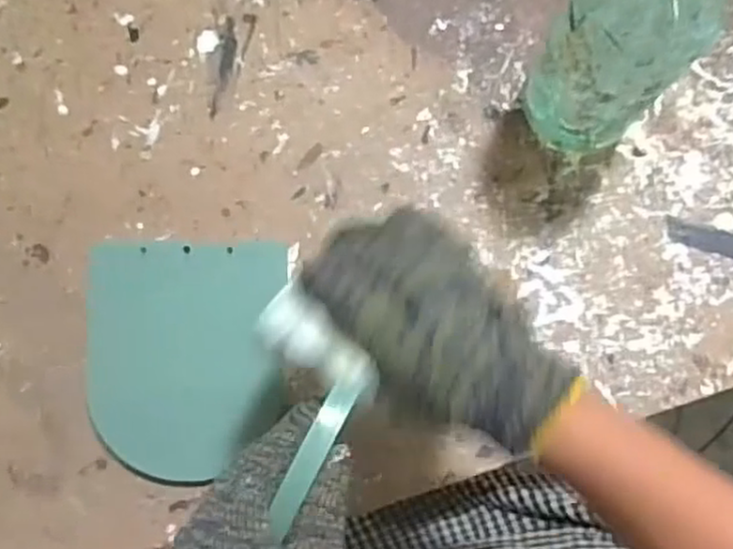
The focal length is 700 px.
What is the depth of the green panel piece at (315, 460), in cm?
32.9
